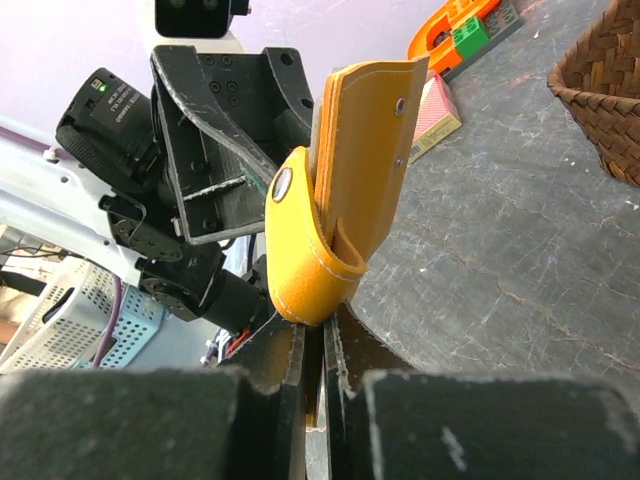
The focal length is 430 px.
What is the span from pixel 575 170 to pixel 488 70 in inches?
7.64

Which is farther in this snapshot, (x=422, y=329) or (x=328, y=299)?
(x=422, y=329)

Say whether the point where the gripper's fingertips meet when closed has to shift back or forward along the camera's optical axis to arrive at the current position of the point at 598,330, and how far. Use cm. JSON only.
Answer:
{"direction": "forward", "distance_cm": 7.3}

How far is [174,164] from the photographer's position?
211mm

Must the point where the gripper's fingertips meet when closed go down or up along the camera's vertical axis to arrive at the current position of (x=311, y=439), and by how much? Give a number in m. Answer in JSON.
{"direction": "down", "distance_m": 0.017}

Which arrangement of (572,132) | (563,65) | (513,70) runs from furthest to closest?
(513,70), (572,132), (563,65)

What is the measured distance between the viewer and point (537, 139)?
1.084 feet

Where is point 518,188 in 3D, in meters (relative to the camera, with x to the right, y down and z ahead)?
(0.147, -0.038, 0.319)

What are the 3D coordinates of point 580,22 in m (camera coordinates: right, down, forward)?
(0.223, -0.186, 0.366)

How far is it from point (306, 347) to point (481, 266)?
0.247 metres

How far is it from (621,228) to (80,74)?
69.5 cm

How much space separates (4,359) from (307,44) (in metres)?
0.778

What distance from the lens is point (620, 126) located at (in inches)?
8.16

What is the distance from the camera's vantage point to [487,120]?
0.393 meters

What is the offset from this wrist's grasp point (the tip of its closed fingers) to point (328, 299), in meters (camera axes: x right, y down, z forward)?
(0.003, -0.004, -0.051)

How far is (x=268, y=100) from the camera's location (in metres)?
0.240

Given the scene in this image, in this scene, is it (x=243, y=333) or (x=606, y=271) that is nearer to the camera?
(x=606, y=271)

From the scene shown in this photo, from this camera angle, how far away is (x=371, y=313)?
1.215 ft

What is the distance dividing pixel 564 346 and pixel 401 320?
0.128m

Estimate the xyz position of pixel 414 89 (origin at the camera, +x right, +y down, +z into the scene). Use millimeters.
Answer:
(24, -38, 110)

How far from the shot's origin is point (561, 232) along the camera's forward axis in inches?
10.65

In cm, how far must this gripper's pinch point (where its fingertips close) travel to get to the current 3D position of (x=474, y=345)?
16.9

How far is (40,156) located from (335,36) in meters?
0.469

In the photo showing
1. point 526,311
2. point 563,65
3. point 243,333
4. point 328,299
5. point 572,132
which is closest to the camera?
point 328,299

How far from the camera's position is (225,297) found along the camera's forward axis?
1.604 ft

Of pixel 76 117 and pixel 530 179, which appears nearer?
pixel 76 117

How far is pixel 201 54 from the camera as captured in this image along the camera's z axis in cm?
22.8
